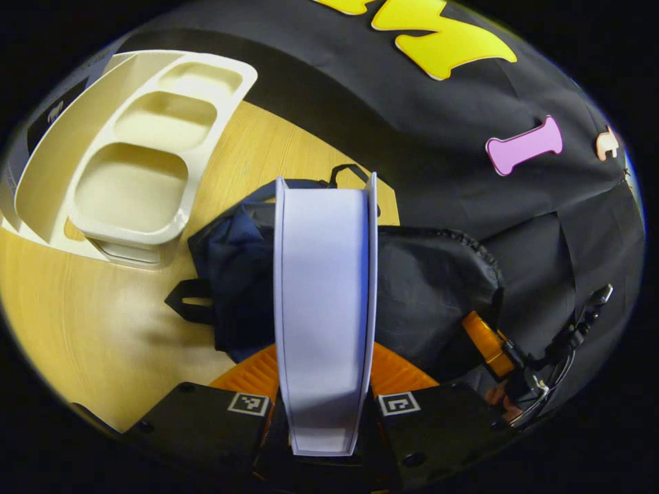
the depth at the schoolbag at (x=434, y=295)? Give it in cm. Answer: 25.9 cm
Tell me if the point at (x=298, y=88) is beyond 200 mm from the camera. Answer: Yes
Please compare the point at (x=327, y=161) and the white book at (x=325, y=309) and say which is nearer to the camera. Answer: The white book at (x=325, y=309)
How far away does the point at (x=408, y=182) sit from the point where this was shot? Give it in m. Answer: 0.645 m
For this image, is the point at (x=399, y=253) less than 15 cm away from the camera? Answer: No
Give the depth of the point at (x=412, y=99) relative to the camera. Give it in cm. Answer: 33.0 cm
